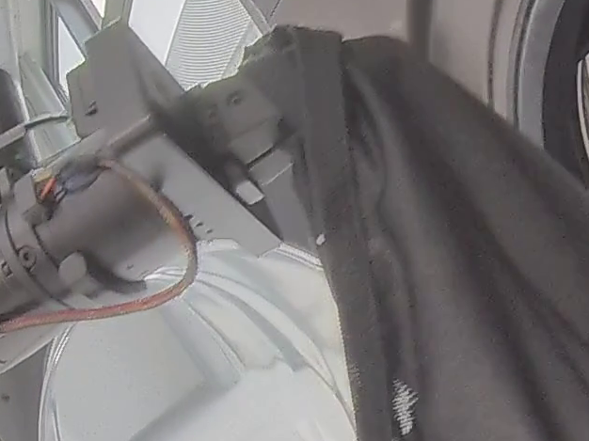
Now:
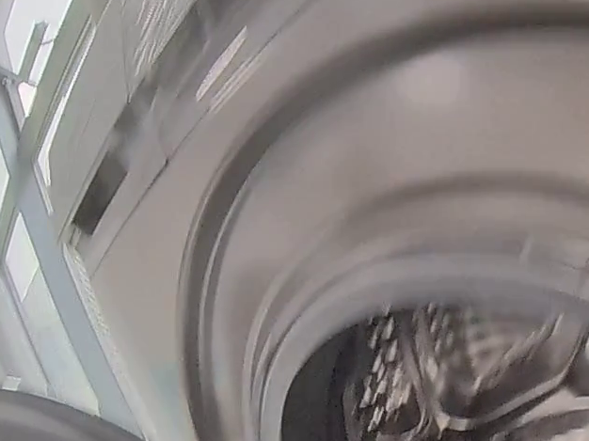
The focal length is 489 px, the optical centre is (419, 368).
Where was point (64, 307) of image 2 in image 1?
hidden
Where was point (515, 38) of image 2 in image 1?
out of view
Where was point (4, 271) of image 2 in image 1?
hidden
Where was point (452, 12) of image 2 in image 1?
out of view
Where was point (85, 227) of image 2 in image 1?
out of view
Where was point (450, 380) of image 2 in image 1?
out of view
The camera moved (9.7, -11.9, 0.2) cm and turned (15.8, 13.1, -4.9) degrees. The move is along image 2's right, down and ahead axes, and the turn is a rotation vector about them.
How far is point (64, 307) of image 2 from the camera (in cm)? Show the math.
In image 1: hidden, so can't triangulate
Depth by eye ≈ 223.6 cm
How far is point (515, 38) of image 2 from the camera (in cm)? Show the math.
In image 1: out of view, so can't triangulate
Depth by eye ≈ 12.1 cm
